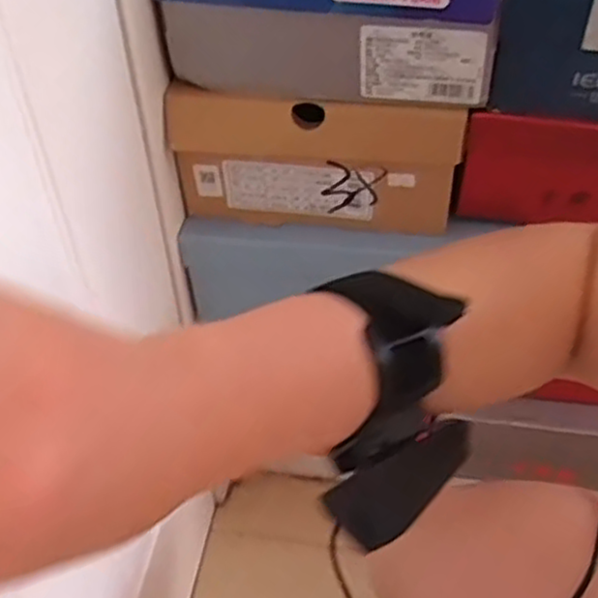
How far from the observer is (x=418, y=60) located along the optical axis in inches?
19.83

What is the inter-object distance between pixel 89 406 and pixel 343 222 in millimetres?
438

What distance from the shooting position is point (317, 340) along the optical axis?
0.280m

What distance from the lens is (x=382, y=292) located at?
0.297 metres

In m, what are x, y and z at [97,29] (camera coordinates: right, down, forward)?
(-0.118, -0.159, 0.451)

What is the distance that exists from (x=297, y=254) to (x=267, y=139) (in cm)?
9.9

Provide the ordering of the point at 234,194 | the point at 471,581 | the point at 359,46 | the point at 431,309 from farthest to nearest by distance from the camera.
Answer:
the point at 234,194
the point at 471,581
the point at 359,46
the point at 431,309

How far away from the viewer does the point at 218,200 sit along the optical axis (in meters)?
0.625

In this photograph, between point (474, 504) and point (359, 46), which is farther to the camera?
point (474, 504)

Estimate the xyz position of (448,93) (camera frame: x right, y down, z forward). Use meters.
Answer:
(0.105, -0.145, 0.519)

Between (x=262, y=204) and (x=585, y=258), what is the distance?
343 mm

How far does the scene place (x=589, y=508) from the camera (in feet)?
1.869

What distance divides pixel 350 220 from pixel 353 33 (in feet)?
0.533

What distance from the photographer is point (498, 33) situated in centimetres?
48.0

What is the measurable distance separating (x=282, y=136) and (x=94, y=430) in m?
0.399

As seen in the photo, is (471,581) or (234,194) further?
(234,194)

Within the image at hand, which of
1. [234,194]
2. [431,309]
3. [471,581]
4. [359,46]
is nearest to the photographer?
[431,309]

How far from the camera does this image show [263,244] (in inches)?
24.50

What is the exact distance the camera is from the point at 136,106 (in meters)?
0.517

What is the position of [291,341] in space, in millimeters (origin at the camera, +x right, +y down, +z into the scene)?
(-2, 15, 278)

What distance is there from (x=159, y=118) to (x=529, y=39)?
0.264 meters

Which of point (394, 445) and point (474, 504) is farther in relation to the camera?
point (474, 504)

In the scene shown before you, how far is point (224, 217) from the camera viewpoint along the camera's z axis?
63.3cm
